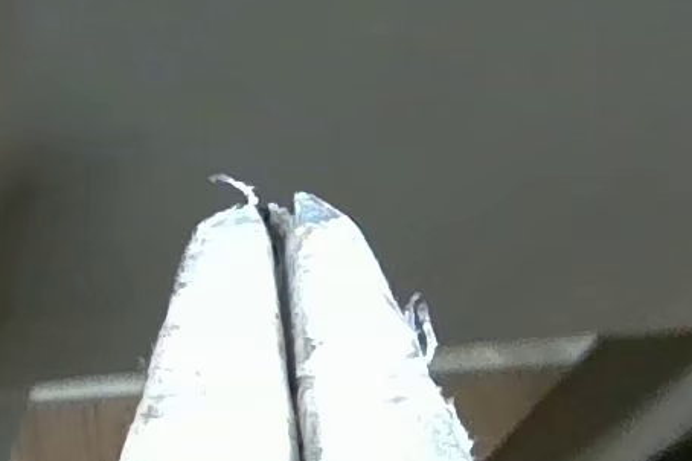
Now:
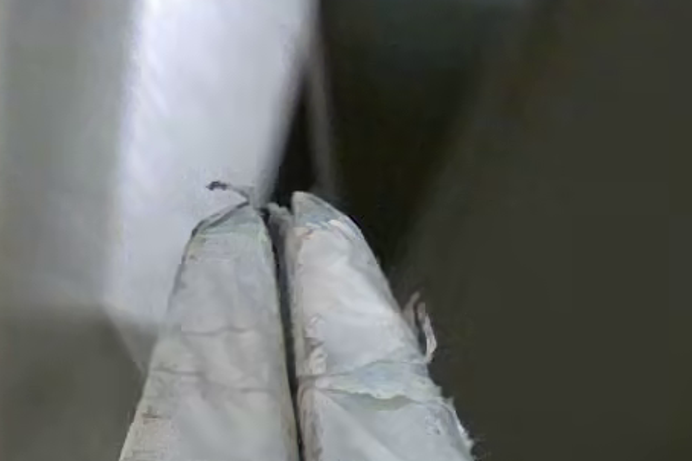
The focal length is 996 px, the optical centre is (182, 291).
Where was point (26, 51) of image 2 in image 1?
out of view
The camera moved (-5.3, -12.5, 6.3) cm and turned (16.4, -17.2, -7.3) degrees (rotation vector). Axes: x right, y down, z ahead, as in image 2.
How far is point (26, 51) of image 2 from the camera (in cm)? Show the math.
In image 1: out of view, so can't triangulate
Estimated depth ~ 36.2 cm
